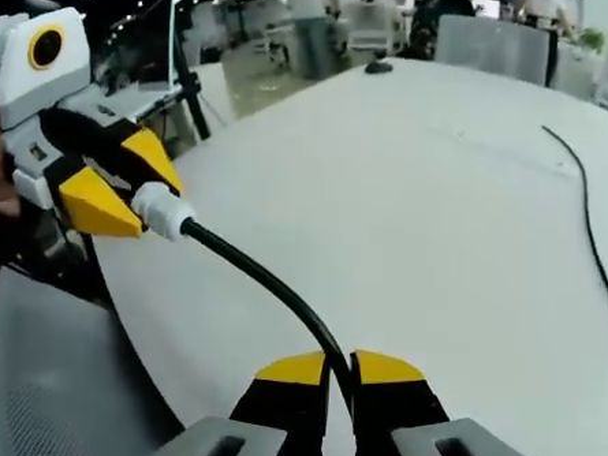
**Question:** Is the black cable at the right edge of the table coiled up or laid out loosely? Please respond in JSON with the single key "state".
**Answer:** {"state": "laid out loosely"}

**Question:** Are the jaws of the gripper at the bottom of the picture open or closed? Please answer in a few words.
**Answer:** Closed on a black cable.

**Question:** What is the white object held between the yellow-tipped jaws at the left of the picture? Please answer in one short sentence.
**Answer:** It is a white cable gland fitted around a black cable.

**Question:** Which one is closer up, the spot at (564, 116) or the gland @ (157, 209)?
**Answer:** gland @ (157, 209)

